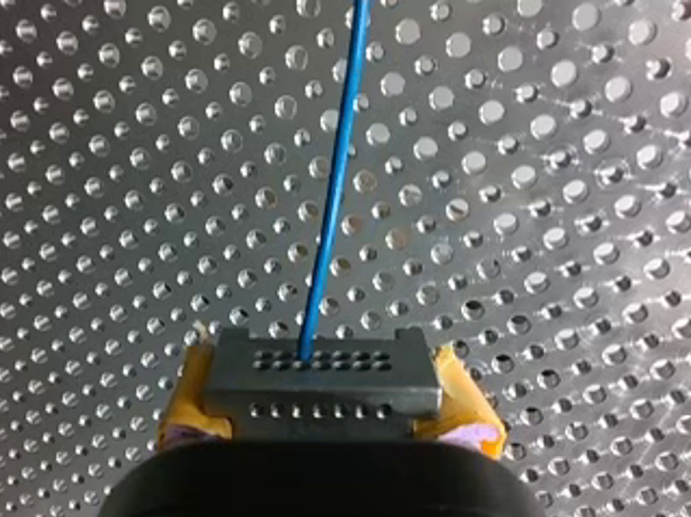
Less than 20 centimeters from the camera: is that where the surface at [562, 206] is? No.
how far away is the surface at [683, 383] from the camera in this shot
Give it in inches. 11.0 inches.
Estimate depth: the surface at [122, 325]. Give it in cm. 32.1 centimeters.
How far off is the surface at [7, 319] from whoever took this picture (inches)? 13.1 inches.
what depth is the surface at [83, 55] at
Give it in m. 0.280 meters.
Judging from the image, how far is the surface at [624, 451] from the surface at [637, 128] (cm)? 14.1 centimeters.
